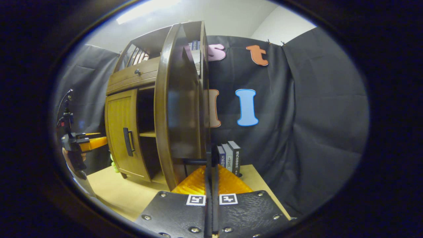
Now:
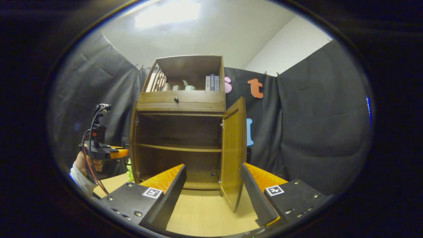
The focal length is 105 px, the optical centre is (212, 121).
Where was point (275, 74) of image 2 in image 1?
[280, 43]
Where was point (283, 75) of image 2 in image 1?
[289, 44]
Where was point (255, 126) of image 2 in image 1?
[260, 99]
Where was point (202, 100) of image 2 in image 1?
hidden
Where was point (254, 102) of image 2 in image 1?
[257, 70]
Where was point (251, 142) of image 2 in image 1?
[256, 121]
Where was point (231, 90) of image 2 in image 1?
[225, 57]
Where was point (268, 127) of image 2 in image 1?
[277, 102]
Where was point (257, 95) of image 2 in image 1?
[260, 61]
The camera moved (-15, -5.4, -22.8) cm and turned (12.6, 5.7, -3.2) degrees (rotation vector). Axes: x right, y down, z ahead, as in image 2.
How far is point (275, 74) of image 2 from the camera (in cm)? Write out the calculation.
Match in image 1: (280, 43)
Lens distortion: too large to triangulate
Depth ≈ 125.4 cm
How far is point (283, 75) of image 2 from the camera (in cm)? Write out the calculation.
Match in image 1: (289, 44)
Lens distortion: too large to triangulate
Depth ≈ 105.4 cm
